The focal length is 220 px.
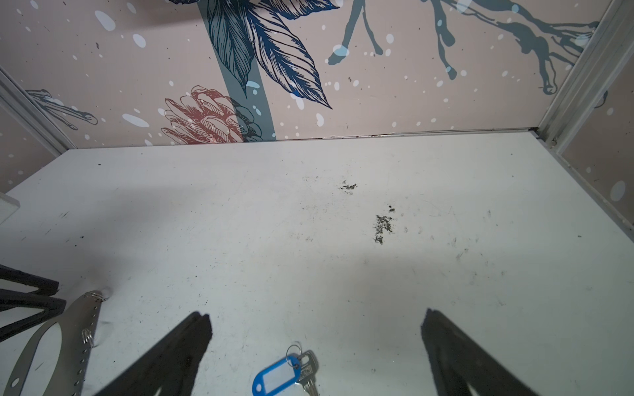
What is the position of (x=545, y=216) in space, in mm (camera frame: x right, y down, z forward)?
(307, 28, 297)

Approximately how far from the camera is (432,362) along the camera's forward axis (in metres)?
0.089

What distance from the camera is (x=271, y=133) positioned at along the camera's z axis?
1.790 ft

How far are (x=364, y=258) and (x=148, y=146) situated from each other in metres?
0.600

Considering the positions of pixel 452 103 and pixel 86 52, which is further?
pixel 86 52

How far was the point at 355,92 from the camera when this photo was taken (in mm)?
461

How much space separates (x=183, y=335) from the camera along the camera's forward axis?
7.9cm

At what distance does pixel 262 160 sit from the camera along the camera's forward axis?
466 mm

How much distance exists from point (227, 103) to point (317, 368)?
1.662 feet

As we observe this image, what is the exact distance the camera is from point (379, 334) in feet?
0.761

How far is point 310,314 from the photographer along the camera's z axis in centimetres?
25.3

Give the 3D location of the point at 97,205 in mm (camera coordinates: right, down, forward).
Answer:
(-427, 19, 435)

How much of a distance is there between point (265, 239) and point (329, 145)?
0.779 feet

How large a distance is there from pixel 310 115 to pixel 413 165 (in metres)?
0.246

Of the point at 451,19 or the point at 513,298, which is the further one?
the point at 451,19

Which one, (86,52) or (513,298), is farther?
(86,52)

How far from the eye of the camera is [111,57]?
479 millimetres

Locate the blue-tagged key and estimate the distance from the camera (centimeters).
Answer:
[276,375], 21.8 centimeters
